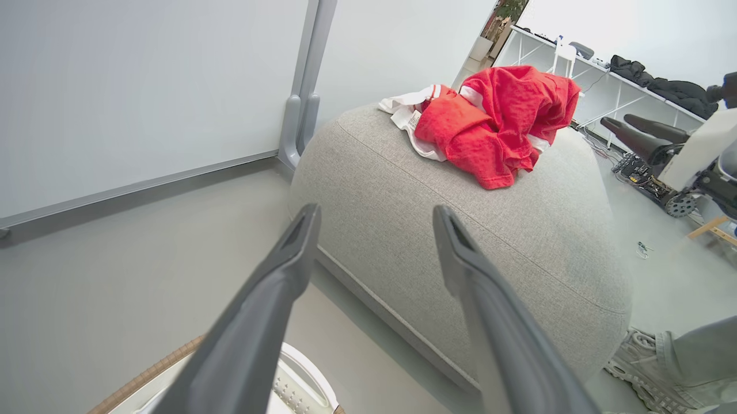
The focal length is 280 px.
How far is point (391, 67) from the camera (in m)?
0.956
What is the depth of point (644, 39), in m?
2.879
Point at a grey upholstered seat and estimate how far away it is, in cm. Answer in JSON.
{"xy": [538, 222], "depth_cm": 39.0}
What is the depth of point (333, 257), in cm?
51.3
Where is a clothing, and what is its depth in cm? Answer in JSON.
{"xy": [630, 69], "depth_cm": 301.1}
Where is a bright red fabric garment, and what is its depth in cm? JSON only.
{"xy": [531, 98], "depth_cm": 37.8}
